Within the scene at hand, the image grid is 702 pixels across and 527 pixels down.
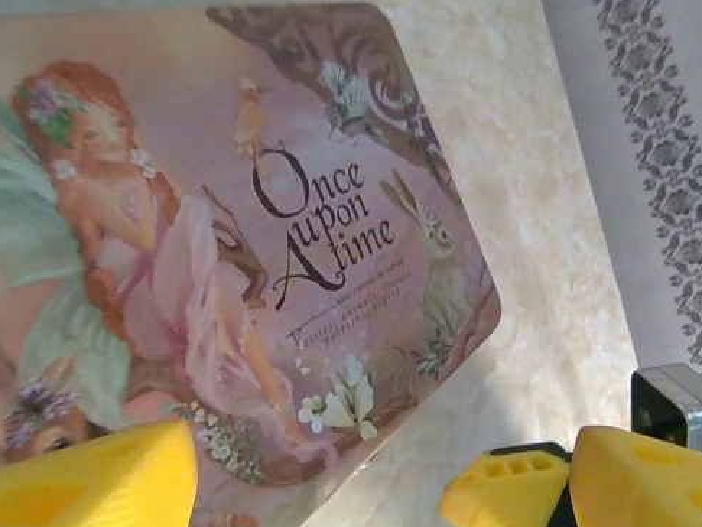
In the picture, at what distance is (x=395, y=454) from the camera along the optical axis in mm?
346

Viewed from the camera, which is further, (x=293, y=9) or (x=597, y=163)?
(x=597, y=163)

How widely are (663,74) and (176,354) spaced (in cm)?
67.0

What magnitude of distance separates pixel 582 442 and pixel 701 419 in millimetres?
153

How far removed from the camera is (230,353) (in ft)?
0.61

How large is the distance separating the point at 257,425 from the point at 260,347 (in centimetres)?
2.5

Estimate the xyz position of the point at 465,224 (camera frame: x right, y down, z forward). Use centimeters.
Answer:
(5.9, -2.0, 29.1)

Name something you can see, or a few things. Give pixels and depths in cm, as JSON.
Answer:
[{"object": "lid", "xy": [187, 227], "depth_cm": 18.4}]

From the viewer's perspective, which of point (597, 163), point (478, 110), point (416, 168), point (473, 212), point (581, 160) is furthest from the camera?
point (597, 163)

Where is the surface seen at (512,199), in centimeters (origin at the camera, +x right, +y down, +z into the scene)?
(14.7, -5.8, 50.9)

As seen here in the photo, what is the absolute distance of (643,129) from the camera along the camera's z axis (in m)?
0.66

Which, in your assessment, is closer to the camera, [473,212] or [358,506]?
[358,506]

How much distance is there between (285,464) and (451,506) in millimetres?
111

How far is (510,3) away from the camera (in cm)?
59.3

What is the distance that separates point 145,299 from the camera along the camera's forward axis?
170mm

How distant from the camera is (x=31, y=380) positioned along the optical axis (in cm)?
14.5

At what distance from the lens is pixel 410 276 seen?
255mm

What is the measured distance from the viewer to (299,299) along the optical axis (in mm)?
211
